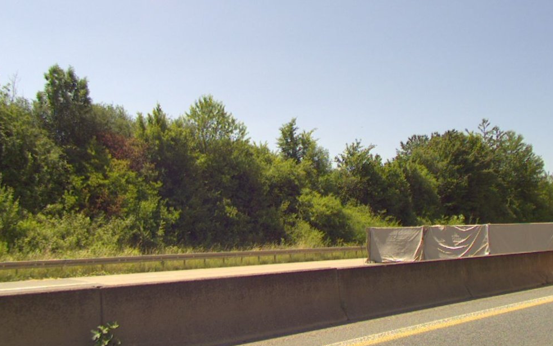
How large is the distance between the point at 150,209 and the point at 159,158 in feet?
15.9

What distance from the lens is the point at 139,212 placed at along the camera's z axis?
3208 centimetres

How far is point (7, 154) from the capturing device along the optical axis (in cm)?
3090

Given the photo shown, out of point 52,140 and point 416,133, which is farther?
point 416,133

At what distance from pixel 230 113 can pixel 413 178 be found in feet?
83.0

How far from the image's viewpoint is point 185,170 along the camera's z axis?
3750cm

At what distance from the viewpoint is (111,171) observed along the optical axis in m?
32.9

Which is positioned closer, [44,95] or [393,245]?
[393,245]

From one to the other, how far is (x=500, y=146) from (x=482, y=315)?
7080 cm

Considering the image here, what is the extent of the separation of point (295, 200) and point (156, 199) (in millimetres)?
12441

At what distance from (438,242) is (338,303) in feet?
74.1

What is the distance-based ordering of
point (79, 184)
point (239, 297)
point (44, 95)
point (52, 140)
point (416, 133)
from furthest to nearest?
point (416, 133) → point (44, 95) → point (52, 140) → point (79, 184) → point (239, 297)

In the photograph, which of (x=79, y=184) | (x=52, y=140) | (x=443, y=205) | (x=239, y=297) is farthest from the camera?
(x=443, y=205)

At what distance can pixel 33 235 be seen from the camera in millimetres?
26519

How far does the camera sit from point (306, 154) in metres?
47.2

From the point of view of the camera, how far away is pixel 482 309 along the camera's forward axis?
958 centimetres

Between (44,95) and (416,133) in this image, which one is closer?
(44,95)

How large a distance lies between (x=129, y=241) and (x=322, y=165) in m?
21.0

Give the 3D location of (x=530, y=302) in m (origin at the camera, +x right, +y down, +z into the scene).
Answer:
(4.53, 2.26, 10.28)

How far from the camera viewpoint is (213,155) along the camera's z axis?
128ft

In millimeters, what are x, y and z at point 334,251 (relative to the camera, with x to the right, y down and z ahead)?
(3811, 5052, 37173)

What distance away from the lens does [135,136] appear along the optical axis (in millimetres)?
36733

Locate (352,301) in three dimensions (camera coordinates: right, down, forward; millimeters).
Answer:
(1163, 1915, 8655)
